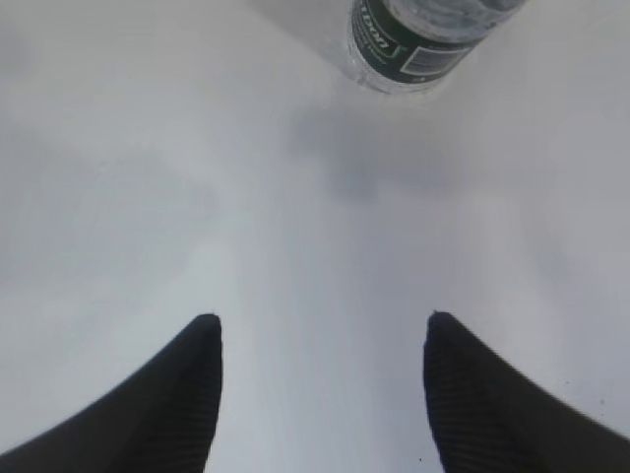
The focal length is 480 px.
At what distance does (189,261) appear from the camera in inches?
9.81

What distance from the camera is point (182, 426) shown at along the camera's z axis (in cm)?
8.9

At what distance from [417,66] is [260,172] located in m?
0.095

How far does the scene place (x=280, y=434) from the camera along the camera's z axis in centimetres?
25.2

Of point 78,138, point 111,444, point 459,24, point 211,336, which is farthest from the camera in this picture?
point 78,138

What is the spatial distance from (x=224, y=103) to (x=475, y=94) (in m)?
0.132

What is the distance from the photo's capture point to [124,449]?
66mm

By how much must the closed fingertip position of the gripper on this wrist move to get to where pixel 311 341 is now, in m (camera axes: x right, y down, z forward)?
(-0.004, 0.031, 0.132)

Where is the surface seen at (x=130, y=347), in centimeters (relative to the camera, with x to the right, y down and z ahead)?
(-9.4, 6.4, 24.8)

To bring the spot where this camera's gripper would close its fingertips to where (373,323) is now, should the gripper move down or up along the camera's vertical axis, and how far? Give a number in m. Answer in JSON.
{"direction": "down", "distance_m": 0.022}

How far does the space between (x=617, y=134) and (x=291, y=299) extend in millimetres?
195

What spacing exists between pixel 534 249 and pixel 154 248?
199 mm

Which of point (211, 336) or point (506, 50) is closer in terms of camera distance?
point (211, 336)

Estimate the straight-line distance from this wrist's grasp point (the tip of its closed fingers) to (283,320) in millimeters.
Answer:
134

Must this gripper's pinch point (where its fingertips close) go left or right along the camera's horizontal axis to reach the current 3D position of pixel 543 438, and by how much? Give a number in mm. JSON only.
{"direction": "right", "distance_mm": 30}

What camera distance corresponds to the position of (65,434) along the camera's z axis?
0.232 feet

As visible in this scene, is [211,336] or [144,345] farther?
[144,345]

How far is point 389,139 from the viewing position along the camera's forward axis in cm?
25.6

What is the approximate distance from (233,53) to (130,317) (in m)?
0.145

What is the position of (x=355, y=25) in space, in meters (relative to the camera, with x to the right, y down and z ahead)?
(0.018, -0.087, 0.215)

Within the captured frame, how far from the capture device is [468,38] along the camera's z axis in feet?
0.572

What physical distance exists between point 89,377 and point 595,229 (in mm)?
275

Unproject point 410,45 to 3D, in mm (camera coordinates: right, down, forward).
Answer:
(37, -67, 186)

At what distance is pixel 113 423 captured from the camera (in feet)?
0.242

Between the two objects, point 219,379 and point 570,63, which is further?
point 570,63

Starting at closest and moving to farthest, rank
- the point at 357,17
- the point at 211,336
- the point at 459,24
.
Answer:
the point at 211,336 → the point at 459,24 → the point at 357,17

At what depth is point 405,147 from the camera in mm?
256
